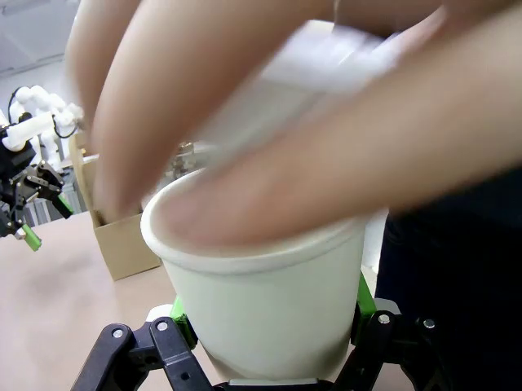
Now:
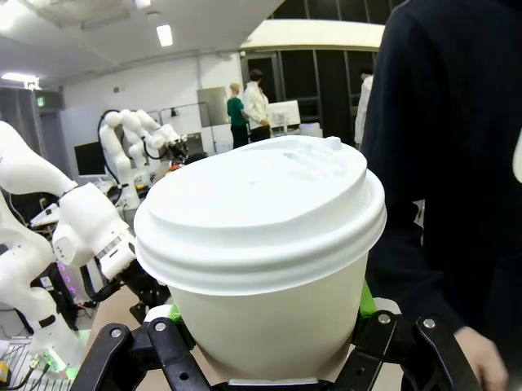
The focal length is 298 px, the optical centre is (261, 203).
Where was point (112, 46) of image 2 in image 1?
[30, 37]
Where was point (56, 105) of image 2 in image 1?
out of view
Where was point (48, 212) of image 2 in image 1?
out of view
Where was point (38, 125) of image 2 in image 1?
out of view
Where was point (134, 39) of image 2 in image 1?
[52, 29]
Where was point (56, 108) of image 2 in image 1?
out of view
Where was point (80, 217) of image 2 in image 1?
out of view
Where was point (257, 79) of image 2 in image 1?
hidden
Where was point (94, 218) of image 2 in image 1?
out of view
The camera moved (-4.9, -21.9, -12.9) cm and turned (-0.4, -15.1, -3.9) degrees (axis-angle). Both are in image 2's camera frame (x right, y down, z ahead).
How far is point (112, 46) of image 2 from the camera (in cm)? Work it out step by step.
Same point in image 1: (30, 37)
Lens distortion: too large to triangulate
Estimated depth ≈ 372.7 cm
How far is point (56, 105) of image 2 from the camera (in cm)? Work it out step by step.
Same point in image 1: out of view, so can't triangulate
Estimated depth ≈ 475.5 cm
